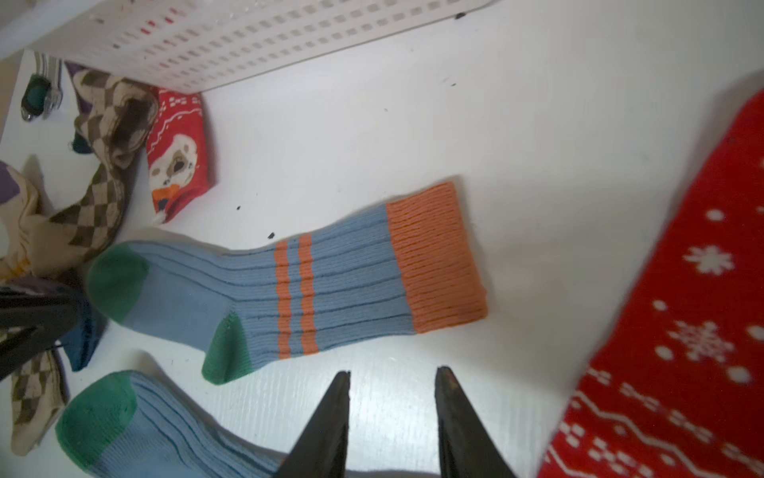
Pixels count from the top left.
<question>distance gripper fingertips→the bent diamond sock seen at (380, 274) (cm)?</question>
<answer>~7.2 centimeters.</answer>
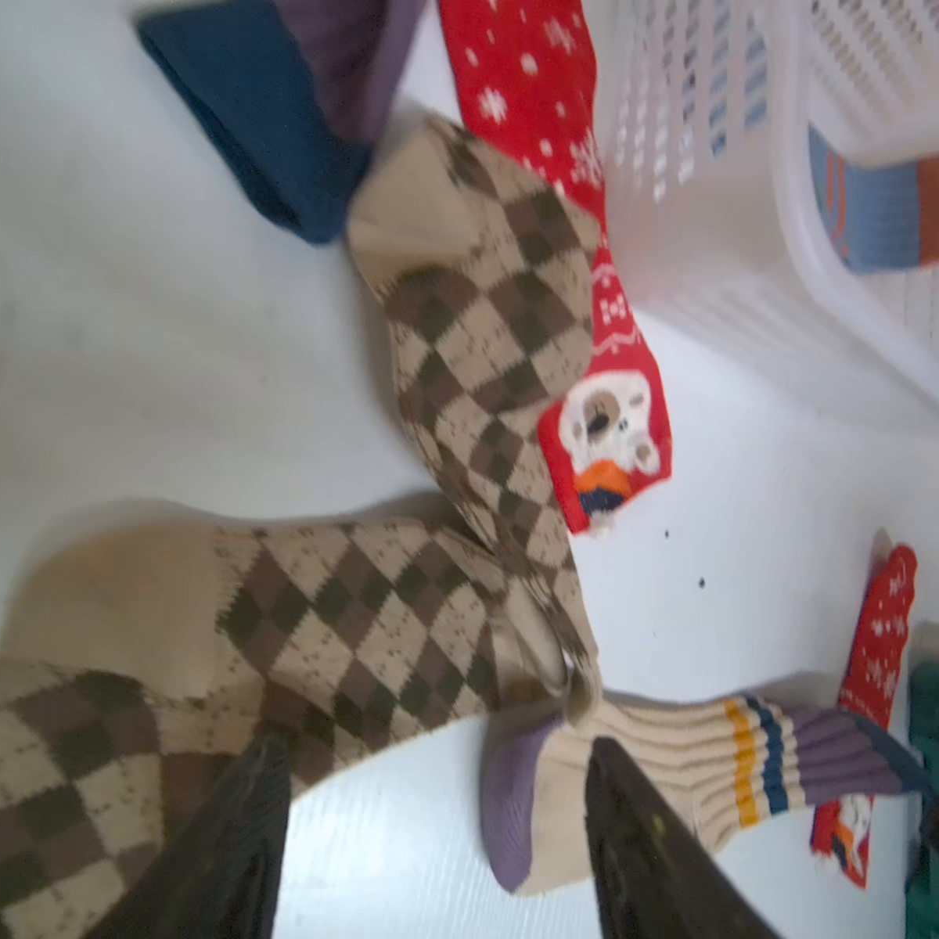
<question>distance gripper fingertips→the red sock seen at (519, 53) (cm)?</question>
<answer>~24.6 centimeters.</answer>
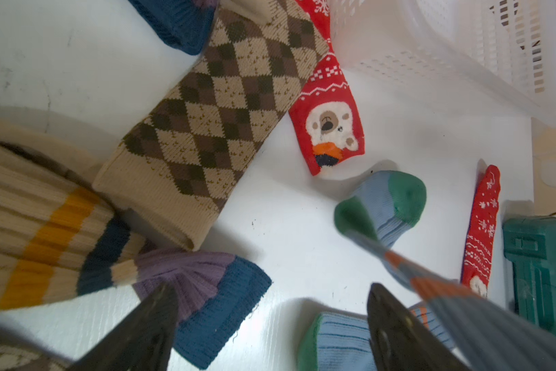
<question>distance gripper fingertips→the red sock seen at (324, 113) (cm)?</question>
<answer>~17.2 centimeters.</answer>
